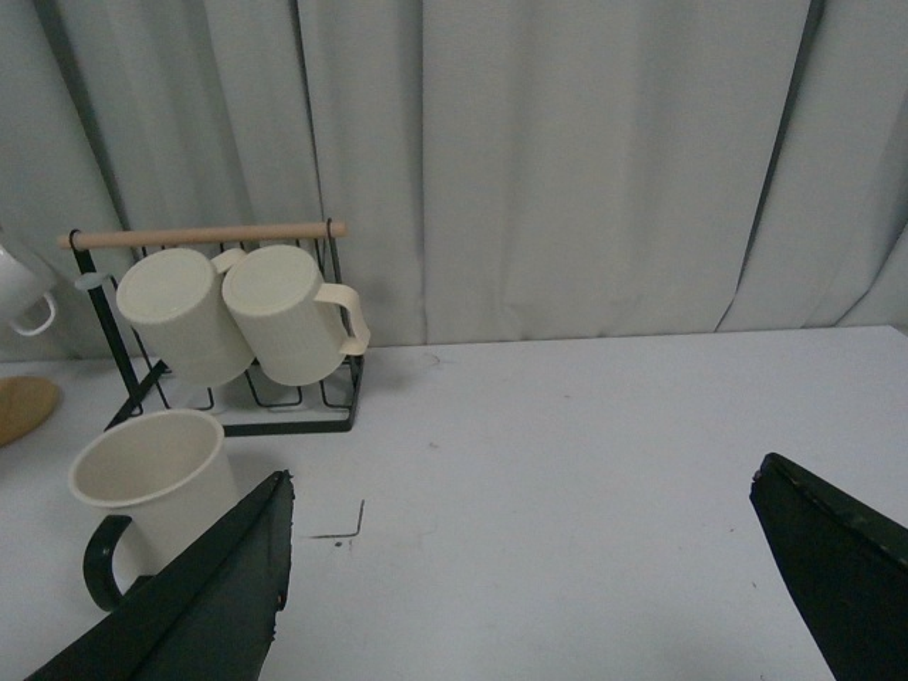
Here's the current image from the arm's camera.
[request] Tell me the distance from the camera to the cup @ [168, 294].
[reply] Roughly 42.9cm
[request] To center the gripper on the cup @ [168, 294], go left or right?
[reply] Left
